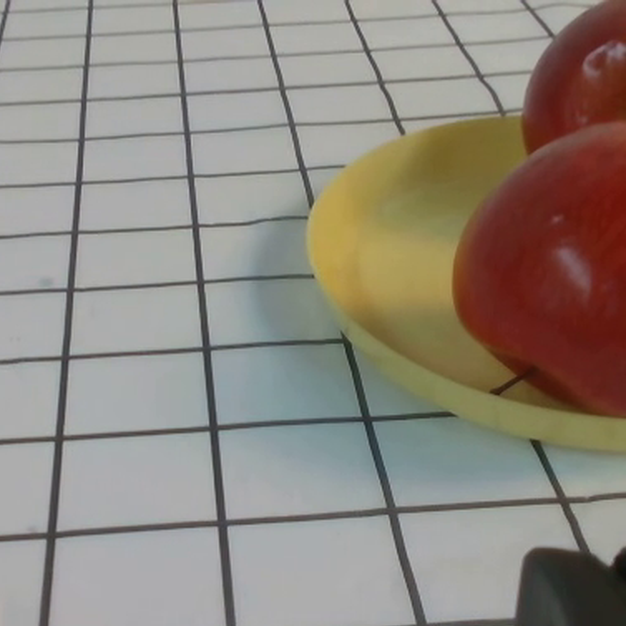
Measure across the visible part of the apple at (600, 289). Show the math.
Real span ≈ 7.7 cm
Edges: (600, 123), (600, 414)
Span in pixels = 414 - 123 = 291 px
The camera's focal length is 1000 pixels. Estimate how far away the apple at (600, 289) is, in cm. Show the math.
Distance from the camera = focal length × real span / span in pixels = 1000 × 7.7 / 291 = 26.5 cm
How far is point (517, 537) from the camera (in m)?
0.27
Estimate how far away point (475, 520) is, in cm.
27.1
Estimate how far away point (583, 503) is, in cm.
27.3
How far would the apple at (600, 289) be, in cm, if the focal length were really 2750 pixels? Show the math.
Distance from the camera = focal length × real span / span in pixels = 2750 × 7.7 / 291 = 72.8 cm
